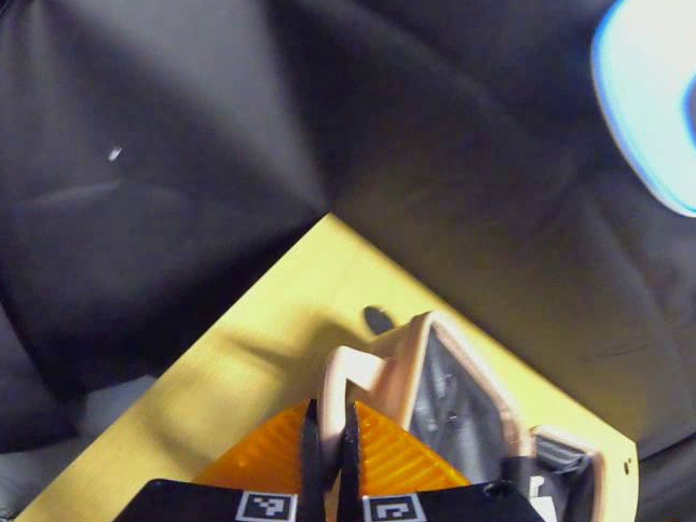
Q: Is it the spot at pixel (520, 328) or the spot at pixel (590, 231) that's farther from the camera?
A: The spot at pixel (520, 328), I'd say.
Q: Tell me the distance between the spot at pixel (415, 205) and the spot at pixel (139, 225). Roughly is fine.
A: About 35 cm, straight-line.
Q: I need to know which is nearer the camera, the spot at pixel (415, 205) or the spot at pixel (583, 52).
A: The nearer one is the spot at pixel (583, 52).
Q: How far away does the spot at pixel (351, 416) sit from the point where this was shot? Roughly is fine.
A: 13 cm, roughly.
